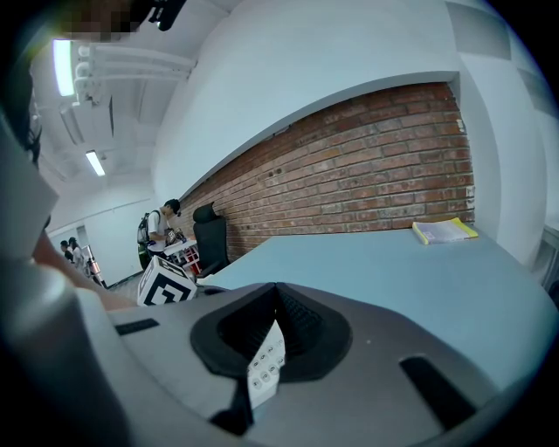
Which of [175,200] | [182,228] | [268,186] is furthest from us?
[182,228]

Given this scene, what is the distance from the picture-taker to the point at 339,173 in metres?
0.626

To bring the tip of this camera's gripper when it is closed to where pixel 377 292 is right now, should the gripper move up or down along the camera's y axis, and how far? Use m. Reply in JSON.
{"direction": "down", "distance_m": 0.133}

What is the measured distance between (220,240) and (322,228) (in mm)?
895

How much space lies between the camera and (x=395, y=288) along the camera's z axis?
254 millimetres

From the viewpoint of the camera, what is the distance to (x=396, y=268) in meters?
0.316

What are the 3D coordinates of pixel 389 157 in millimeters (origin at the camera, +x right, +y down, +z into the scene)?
(508, -291, 469)

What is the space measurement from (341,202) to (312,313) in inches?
27.38

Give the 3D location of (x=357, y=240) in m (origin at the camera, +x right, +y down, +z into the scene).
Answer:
(0.376, 0.095, 0.573)

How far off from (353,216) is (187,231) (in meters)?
2.862

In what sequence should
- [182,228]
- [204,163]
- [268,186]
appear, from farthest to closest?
1. [182,228]
2. [204,163]
3. [268,186]

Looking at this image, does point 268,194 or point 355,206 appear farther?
point 268,194

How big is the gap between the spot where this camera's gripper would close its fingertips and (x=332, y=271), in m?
0.393

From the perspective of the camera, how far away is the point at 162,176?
2.275 metres

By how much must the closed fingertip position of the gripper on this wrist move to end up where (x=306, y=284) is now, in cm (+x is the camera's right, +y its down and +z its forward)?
(9.6, 15.4, 29.4)

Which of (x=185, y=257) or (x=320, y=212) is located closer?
(x=320, y=212)

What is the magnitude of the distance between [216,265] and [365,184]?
1.101 meters

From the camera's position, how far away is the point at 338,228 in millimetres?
713

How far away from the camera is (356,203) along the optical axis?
2.036 ft

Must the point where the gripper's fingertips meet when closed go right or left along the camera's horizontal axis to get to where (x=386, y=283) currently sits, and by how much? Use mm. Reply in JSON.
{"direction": "right", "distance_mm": 303}

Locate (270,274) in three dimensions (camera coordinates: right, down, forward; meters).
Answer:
(-0.035, 0.220, 0.514)

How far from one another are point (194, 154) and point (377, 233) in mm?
1669

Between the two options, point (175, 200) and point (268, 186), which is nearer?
point (268, 186)

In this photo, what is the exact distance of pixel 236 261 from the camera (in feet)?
2.352

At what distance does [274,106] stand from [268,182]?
0.472 meters

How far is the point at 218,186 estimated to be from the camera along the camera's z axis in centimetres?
125.3

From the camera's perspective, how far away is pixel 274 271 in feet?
1.716
